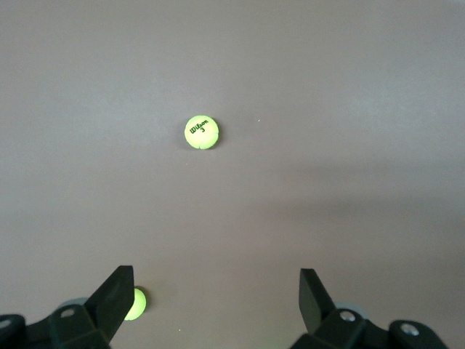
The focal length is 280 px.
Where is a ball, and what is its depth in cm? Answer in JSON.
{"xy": [200, 132], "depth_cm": 55.0}
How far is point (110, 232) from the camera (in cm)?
64.6
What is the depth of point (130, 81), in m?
0.60
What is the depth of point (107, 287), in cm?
12.7
